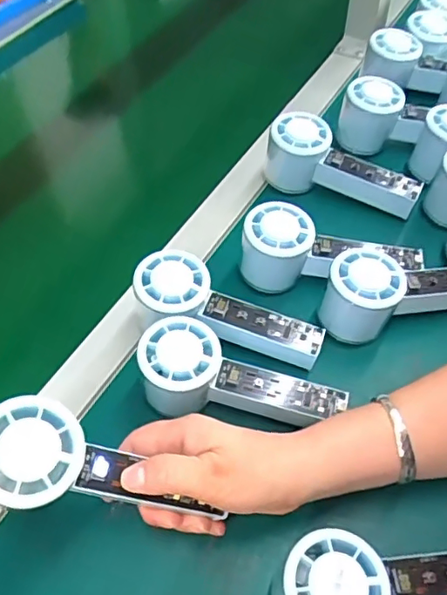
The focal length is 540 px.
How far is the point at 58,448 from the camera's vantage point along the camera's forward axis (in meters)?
0.292

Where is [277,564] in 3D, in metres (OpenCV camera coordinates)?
(0.036, 0.176, 0.352)

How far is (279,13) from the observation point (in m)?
0.960

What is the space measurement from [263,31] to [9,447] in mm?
956

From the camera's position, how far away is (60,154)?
1737 millimetres

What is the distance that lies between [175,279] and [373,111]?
28.1cm

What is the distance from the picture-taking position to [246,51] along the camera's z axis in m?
1.102

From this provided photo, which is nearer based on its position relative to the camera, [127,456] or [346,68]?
[127,456]

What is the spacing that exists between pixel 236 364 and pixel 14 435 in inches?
6.30

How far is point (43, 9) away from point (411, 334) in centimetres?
69.2

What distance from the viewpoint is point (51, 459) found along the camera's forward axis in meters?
0.289

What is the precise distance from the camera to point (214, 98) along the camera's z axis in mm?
1336

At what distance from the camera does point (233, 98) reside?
1.319m

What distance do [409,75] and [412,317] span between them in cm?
31.7

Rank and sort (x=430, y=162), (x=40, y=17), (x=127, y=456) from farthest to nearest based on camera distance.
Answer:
(x=40, y=17), (x=430, y=162), (x=127, y=456)

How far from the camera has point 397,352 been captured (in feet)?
1.467

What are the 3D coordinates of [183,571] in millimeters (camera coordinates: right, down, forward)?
(-26, 180, 350)

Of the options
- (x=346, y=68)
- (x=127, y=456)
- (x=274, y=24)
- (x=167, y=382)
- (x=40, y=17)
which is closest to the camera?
(x=127, y=456)

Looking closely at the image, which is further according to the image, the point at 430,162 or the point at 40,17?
the point at 40,17

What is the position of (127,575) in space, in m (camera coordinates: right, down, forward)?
(-0.062, 0.181, 0.345)

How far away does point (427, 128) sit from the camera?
0.527m

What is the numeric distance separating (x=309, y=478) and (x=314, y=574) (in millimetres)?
51

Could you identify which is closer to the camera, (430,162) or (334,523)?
(334,523)
